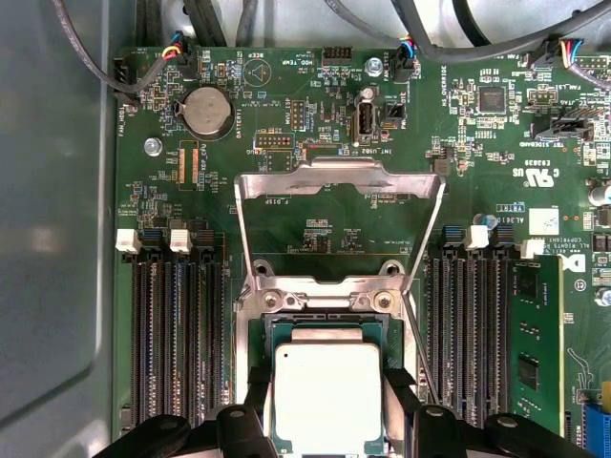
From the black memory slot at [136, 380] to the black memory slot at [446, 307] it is 5.3 inches.
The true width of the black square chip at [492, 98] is 0.4 inches.
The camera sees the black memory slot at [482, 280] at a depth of 6.2 inches.
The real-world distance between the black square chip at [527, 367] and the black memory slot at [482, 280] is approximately 1.4 inches.
